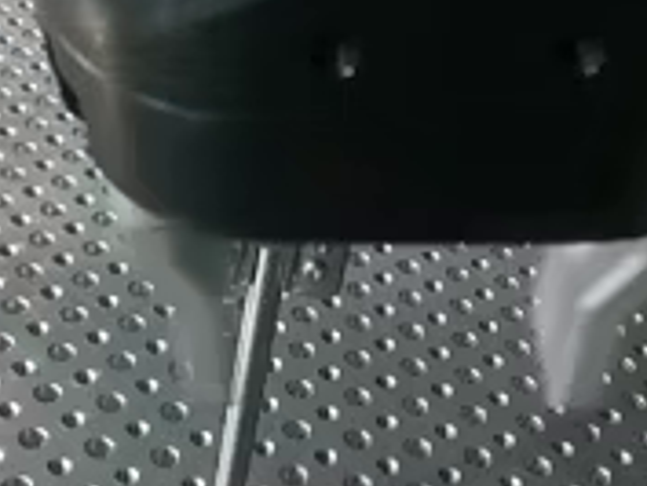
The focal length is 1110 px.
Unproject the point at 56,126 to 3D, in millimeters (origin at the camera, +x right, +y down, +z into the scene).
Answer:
(-114, -50, 478)

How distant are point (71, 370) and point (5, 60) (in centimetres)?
21.4

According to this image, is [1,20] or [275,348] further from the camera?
[1,20]

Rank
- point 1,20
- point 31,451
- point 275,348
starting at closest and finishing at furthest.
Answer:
1. point 31,451
2. point 275,348
3. point 1,20

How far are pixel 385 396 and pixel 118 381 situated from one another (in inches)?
3.53

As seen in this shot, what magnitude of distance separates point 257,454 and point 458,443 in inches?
2.68

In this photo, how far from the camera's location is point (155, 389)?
36.1cm

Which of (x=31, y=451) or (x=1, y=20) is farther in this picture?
(x=1, y=20)

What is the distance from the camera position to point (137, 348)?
37.3 cm

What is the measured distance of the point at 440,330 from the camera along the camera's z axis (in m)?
0.409

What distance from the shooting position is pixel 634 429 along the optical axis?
0.383m

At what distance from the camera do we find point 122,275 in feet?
1.324

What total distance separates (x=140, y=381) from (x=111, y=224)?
0.088m

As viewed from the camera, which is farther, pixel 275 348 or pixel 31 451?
pixel 275 348

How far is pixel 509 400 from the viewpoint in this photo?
0.384 meters

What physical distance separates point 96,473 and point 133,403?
0.103 feet

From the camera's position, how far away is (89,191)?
0.443m

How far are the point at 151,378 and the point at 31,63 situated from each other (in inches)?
8.57

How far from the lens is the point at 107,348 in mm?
370

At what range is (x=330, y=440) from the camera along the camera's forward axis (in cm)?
35.3

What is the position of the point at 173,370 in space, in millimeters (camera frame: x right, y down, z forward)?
(-50, 43, 369)

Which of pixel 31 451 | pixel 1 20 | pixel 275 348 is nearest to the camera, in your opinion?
pixel 31 451

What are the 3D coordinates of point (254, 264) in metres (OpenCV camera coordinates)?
(-0.015, 0.005, 0.239)
